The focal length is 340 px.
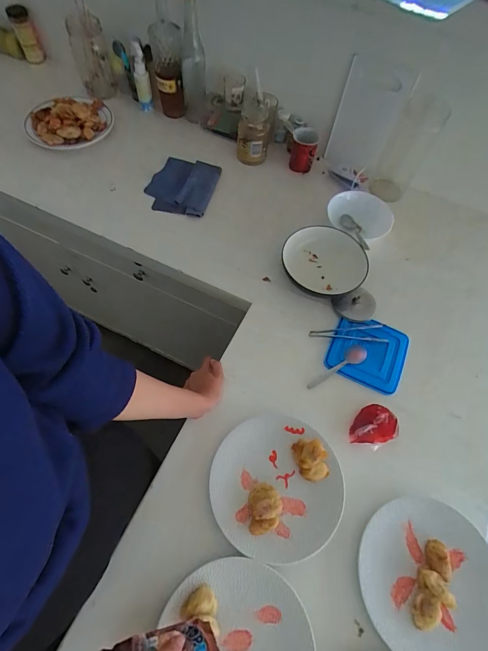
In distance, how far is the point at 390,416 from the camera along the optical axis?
562mm

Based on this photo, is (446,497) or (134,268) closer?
(446,497)

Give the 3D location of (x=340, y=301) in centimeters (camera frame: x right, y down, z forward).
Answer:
(19.6, -4.8, 67.9)

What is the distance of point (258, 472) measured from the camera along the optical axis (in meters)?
0.53

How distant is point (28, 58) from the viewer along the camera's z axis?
975mm

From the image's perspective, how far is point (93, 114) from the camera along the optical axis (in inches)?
34.09

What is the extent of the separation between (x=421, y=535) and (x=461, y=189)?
78.6 centimetres

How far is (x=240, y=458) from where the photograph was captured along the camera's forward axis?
0.54 metres

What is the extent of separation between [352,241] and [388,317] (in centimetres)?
17.4

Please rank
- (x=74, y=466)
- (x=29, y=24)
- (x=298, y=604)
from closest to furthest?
(x=74, y=466) < (x=298, y=604) < (x=29, y=24)

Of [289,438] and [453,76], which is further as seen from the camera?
[453,76]

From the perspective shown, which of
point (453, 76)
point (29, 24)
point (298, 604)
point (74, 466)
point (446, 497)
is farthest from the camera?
point (29, 24)

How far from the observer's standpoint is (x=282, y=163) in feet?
2.94

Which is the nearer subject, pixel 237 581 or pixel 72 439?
pixel 72 439

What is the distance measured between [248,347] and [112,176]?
542 millimetres

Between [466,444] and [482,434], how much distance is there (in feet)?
0.13

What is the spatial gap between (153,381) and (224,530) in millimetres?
245

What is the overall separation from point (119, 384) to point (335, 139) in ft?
3.21

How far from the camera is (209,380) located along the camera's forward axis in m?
0.57

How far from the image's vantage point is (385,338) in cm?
64.8

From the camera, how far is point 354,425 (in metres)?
0.56

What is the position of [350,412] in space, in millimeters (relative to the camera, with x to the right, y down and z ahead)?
(182, 149, 573)

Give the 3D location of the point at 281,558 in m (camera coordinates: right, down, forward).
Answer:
(0.052, 0.326, 0.468)
